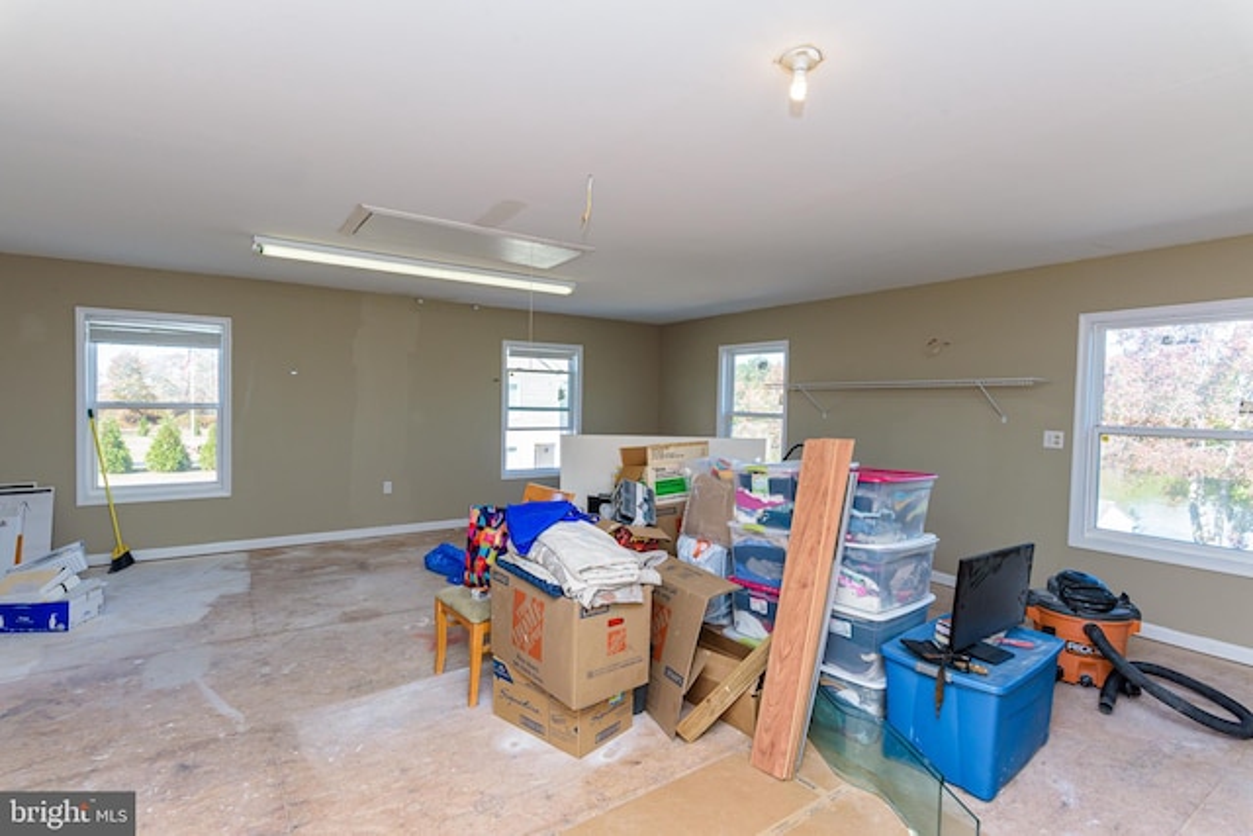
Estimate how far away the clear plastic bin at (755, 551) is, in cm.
283.6
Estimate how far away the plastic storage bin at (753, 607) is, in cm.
280.7
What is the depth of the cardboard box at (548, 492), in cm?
377.0
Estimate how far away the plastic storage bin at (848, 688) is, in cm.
254.9
